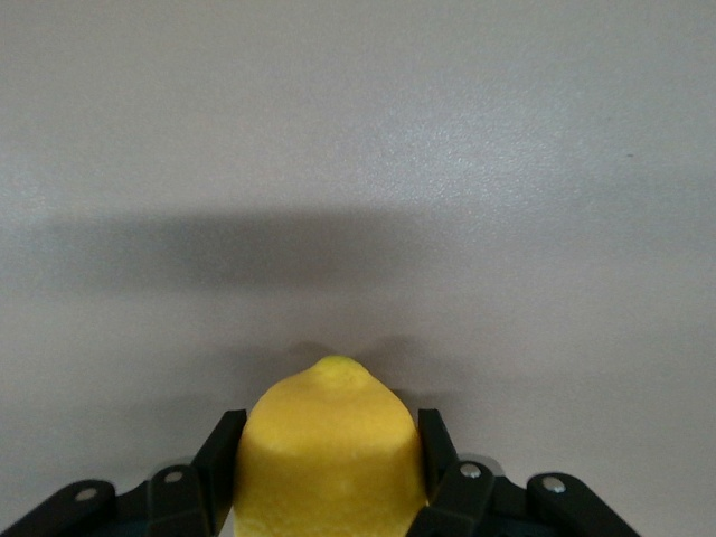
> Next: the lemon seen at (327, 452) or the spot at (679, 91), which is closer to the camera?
The lemon seen at (327, 452).
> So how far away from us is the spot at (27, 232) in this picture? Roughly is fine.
161 millimetres.
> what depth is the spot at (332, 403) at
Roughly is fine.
133 millimetres.
